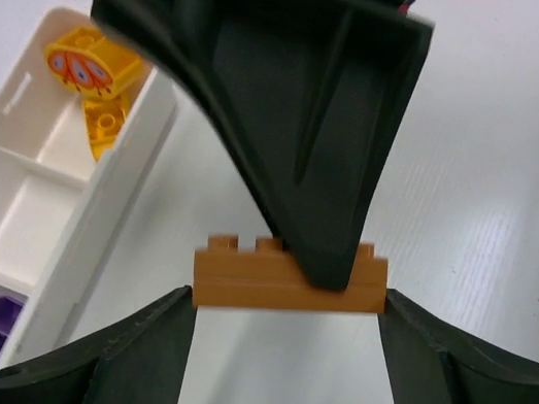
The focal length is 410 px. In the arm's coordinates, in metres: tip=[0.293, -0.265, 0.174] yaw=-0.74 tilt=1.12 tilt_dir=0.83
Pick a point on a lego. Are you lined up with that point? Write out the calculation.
Lego: at (89, 64)
Spot straight below the gripper: (284, 298)
Gap right in the image ~ -0.145 m
Gap up in the image ~ 0.180 m
Image right, in the arm's axes = (cos(yaw), sin(yaw)) = (cos(-0.74), sin(-0.74)) = (0.738, -0.674)
Image up, in the arm's axes = (-sin(yaw), cos(yaw)) = (0.674, 0.738)
Move = gap right * image right + gap up * image up = -0.145 * (0.738, -0.674) + 0.180 * (0.674, 0.738) = (0.014, 0.231) m
New position = tip + move = (0.293, -0.265) + (0.014, 0.231) = (0.307, -0.034) m
Length of the move = sqrt(0.014**2 + 0.231**2) = 0.231 m
Lined up (within 0.02 m)? 0.231 >= 0.02, so no
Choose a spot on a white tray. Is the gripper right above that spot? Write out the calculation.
White tray: at (47, 205)
Spot straight below the gripper: (284, 298)
Gap right in the image ~ -0.197 m
Gap up in the image ~ 0.094 m
Image right, in the arm's axes = (cos(yaw), sin(yaw)) = (cos(-0.74), sin(-0.74)) = (0.738, -0.674)
Image up, in the arm's axes = (-sin(yaw), cos(yaw)) = (0.674, 0.738)
Move = gap right * image right + gap up * image up = -0.197 * (0.738, -0.674) + 0.094 * (0.674, 0.738) = (-0.082, 0.202) m
New position = tip + move = (0.293, -0.265) + (-0.082, 0.202) = (0.211, -0.063) m
Length of the move = sqrt((-0.082)**2 + 0.202**2) = 0.218 m
Lined up (within 0.02 m)? 0.218 >= 0.02, so no
